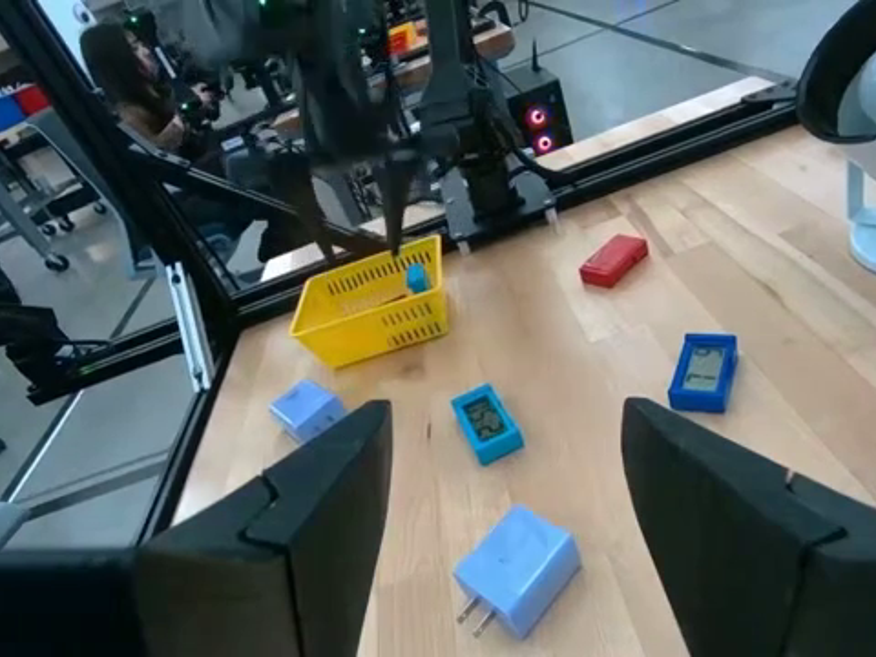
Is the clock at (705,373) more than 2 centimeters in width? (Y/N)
Y
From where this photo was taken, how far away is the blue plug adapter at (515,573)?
approximately 31.2 centimeters
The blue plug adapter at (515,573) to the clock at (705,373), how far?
approximately 19.0 centimeters
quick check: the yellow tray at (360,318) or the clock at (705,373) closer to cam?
the clock
